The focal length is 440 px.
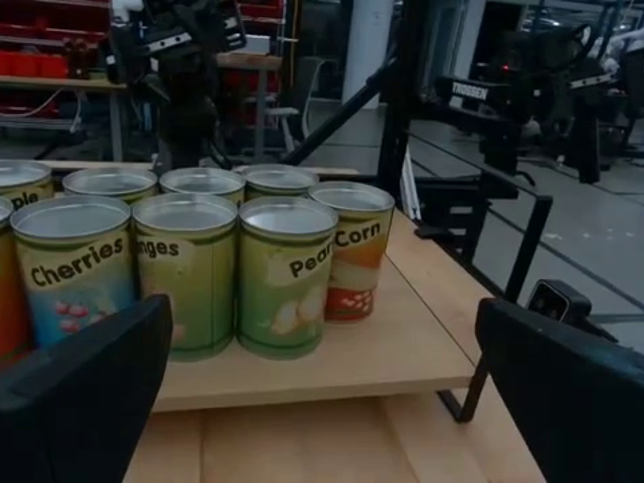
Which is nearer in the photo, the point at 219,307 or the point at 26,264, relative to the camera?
the point at 26,264

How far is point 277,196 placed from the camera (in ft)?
1.158

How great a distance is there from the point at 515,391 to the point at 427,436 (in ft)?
0.812

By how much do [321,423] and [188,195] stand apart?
190 mm

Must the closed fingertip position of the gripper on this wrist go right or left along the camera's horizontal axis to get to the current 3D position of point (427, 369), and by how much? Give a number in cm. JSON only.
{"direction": "right", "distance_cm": 7.3}

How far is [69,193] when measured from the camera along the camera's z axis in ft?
0.973

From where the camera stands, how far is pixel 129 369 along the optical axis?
78 millimetres

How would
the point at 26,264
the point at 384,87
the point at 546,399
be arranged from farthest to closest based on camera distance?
the point at 384,87
the point at 26,264
the point at 546,399

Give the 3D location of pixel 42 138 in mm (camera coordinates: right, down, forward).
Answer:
(-2471, -908, 3672)

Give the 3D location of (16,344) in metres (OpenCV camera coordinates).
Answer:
(-0.197, 0.066, 0.265)

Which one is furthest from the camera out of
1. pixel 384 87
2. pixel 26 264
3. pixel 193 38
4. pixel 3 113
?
pixel 3 113

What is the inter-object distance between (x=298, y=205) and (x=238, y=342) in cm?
11.2

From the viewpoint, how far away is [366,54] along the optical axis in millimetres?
4988

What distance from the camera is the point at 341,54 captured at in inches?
196.30

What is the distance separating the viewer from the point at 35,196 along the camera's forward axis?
1.016 feet

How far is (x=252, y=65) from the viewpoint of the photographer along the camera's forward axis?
2.536 meters

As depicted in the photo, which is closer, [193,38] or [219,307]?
[219,307]

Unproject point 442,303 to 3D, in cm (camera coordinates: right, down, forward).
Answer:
(13.3, 6.9, 49.1)

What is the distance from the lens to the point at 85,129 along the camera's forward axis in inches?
132.04

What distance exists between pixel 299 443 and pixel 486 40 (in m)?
5.850

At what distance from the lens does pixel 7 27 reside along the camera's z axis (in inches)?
134.00

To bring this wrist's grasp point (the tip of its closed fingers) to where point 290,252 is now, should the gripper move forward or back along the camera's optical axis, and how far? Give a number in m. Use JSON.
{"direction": "forward", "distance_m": 0.167}

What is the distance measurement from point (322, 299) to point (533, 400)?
0.752ft

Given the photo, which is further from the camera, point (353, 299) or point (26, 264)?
point (353, 299)

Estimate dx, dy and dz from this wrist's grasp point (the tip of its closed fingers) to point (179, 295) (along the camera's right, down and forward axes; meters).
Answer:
(-0.096, 0.015, 0.166)

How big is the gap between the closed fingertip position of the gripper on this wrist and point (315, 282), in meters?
0.189

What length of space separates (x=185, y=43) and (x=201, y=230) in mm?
362
